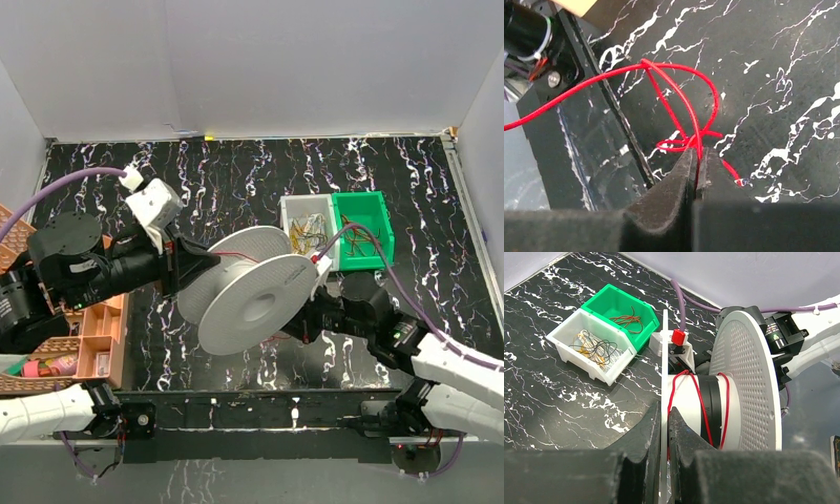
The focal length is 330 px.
From the lens, the spot at (685, 115) is about 0.308 meters away.
The spot at (584, 118) is at a depth of 0.389 meters.
In the depth comparison of the spot at (585, 152) and the spot at (828, 183), the closer one is the spot at (828, 183).
The distance separating the spot at (584, 118) and the spot at (651, 41) is roughly 0.117 meters.
